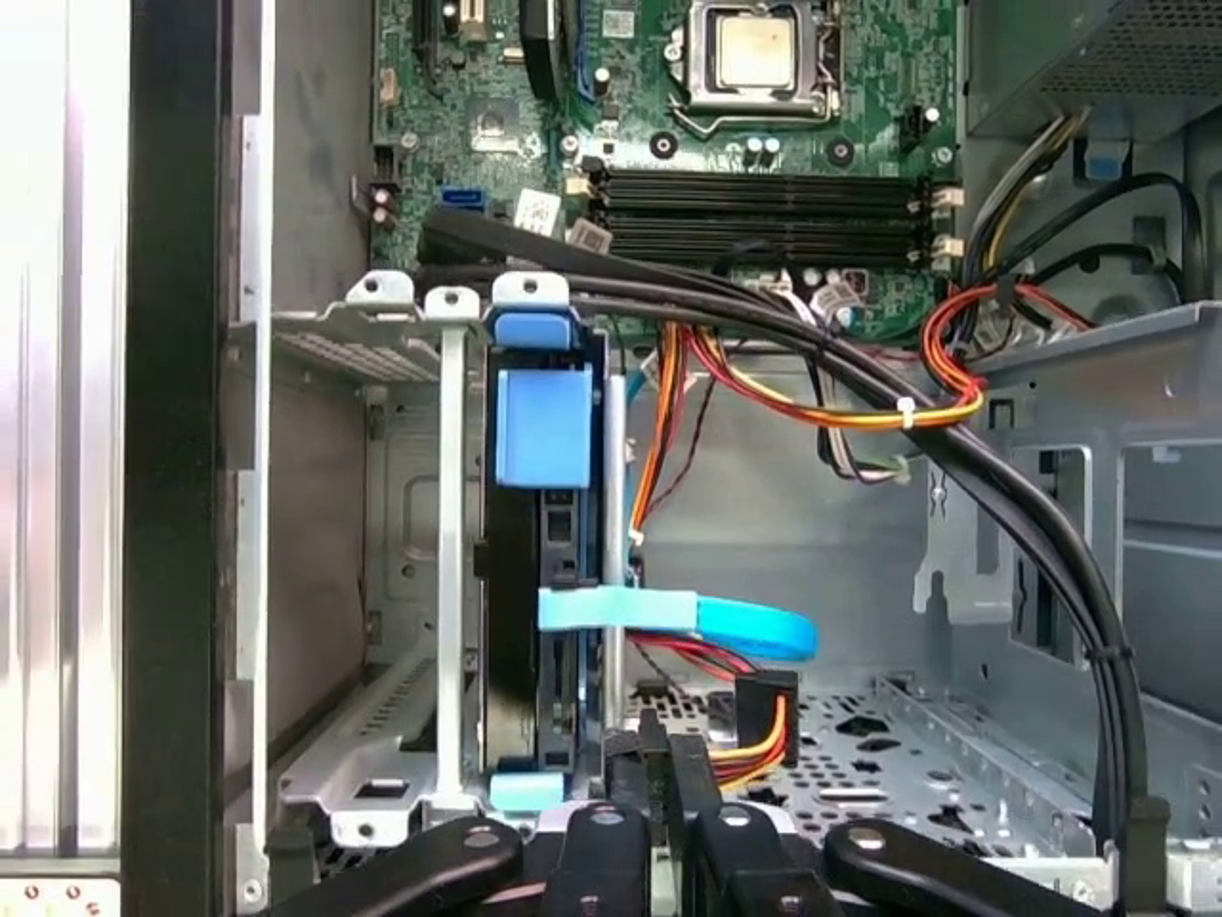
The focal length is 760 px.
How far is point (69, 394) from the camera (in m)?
0.325
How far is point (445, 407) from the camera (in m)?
0.176
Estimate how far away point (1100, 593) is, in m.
0.202
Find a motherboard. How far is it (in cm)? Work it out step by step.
Position in the image: (760, 142)
Edge pixels: (377, 162), (956, 170)
Size in the image = √((956 − 377)² + (170 − 162)²) = 579 px
True size ≈ 24.3 cm
Depth = focal length × true size ÷ size in the image = 760 × 24.3 ÷ 579 = 31.9 cm
